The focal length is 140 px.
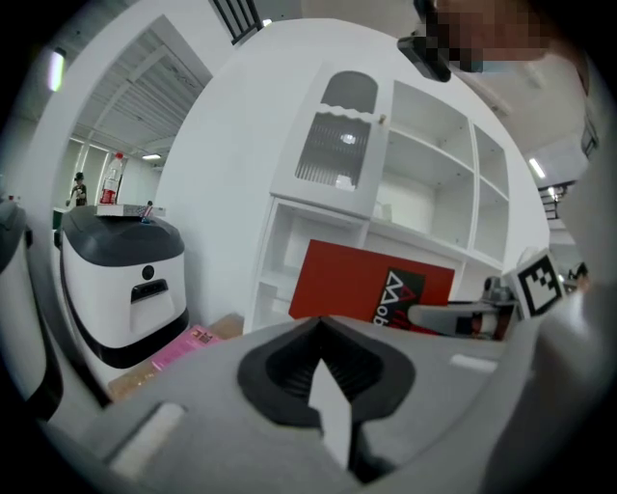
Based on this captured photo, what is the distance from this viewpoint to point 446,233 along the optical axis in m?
0.481

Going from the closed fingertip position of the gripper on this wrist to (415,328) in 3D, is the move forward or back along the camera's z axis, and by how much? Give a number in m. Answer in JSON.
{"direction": "forward", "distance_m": 0.037}

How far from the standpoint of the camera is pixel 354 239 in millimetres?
479

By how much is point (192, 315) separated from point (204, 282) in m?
0.316

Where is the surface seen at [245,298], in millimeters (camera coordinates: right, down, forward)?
(-347, 277, 706)

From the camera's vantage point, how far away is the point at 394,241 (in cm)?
61.8

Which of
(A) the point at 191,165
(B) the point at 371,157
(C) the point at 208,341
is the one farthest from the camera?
(A) the point at 191,165

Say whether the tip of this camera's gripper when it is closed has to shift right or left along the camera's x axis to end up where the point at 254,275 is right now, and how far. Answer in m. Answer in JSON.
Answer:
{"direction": "left", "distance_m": 0.183}

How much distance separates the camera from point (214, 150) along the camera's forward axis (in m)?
0.677

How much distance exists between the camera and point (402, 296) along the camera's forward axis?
0.570ft

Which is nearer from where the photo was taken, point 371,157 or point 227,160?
point 371,157

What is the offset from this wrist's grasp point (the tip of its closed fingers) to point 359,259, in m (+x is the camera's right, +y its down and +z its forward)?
(0.071, -0.032, 0.123)

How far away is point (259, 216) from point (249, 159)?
0.314 metres

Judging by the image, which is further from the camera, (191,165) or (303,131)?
(191,165)

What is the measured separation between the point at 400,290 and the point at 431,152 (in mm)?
531

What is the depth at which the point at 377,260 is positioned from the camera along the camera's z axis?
213 mm

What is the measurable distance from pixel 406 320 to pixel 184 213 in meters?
1.107

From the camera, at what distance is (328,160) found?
1.250ft

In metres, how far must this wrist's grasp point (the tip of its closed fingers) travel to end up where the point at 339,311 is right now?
0.136

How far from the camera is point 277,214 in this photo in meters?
0.431

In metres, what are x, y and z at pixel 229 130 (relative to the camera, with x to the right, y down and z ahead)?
(-0.478, -0.681, 0.658)

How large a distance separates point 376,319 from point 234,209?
2.452ft

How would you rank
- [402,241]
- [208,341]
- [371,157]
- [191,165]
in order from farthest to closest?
[191,165] → [402,241] → [208,341] → [371,157]

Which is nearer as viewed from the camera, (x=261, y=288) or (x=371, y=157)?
(x=371, y=157)

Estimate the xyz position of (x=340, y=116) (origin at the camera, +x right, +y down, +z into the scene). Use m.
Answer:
(0.093, -0.410, 0.364)

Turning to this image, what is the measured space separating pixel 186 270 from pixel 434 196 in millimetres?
1462

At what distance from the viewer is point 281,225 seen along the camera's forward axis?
0.511m
